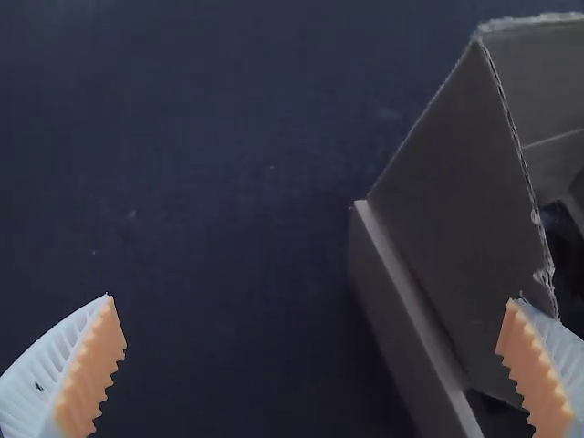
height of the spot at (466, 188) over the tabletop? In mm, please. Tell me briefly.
Its height is 146 mm.

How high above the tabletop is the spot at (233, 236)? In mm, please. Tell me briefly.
Its height is 0 mm.

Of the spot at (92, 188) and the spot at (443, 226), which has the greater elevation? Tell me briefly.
It's the spot at (443, 226).

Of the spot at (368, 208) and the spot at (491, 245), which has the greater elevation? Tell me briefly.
It's the spot at (491, 245).

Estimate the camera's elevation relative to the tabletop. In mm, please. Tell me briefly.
The camera is at 265 mm.

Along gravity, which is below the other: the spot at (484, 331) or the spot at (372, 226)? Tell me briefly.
It's the spot at (372, 226).

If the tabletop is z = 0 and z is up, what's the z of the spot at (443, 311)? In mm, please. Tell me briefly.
Its height is 96 mm.

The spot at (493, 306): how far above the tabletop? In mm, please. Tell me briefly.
It's 127 mm up.

